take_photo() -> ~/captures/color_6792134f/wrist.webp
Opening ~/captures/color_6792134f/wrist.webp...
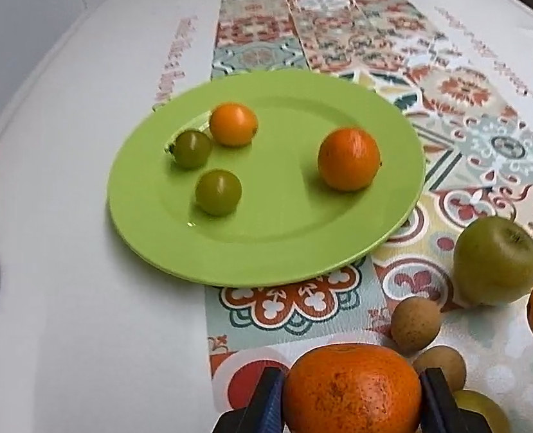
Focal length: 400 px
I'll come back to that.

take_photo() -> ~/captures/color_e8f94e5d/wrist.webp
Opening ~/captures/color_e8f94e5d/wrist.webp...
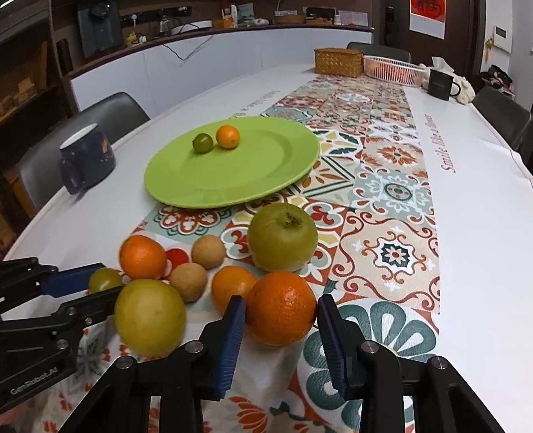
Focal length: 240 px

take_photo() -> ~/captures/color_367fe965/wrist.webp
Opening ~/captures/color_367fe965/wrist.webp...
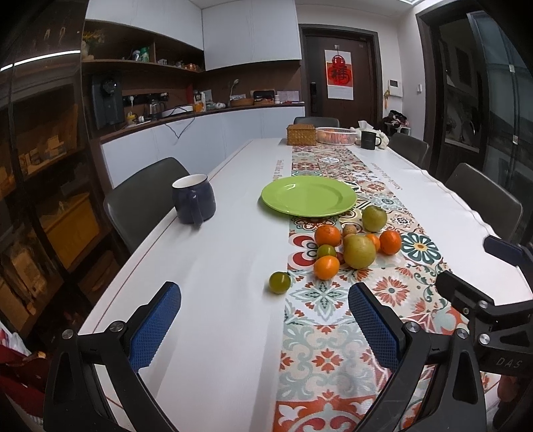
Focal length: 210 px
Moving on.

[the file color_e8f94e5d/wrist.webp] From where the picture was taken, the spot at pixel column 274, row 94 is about 55 cm away.
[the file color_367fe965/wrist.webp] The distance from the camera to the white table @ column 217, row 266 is 30 cm.
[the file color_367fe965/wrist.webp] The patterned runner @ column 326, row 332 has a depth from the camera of 19 cm.
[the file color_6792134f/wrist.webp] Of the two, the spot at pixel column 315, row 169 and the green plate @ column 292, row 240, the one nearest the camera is the green plate @ column 292, row 240.
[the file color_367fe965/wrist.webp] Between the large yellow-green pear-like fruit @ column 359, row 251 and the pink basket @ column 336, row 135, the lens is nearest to the large yellow-green pear-like fruit.
